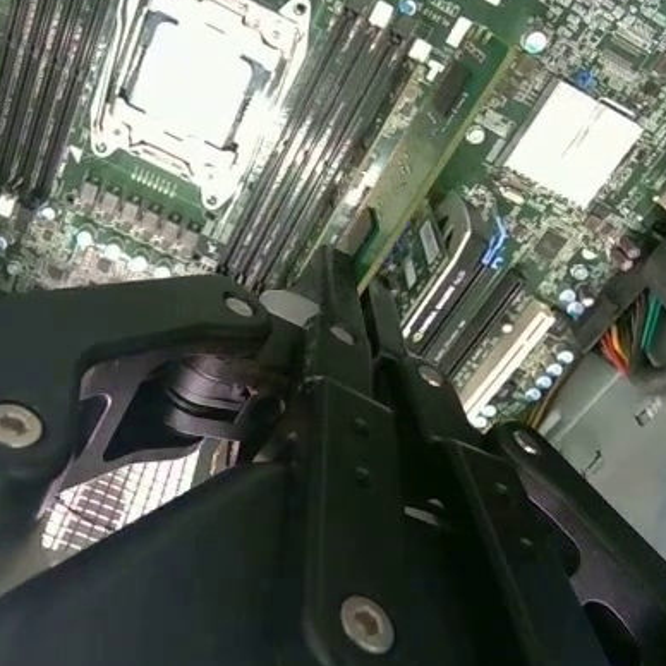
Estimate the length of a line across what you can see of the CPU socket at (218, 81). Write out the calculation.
Physical size ≈ 7.7 cm
Endpoints: (115, 30), (280, 113)
Size in the image = √((280 - 115)² + (113 - 30)²) = 185 px
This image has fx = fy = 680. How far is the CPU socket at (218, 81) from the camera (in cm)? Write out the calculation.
Distance from the camera = focal length × physical size / size in the image = 680 × 7.7 / 185 = 28.3 cm
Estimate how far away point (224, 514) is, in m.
0.080
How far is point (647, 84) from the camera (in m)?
0.285
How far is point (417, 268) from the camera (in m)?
0.280
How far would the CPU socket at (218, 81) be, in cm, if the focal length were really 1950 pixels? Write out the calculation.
Distance from the camera = focal length × physical size / size in the image = 1950 × 7.7 / 185 = 81.2 cm
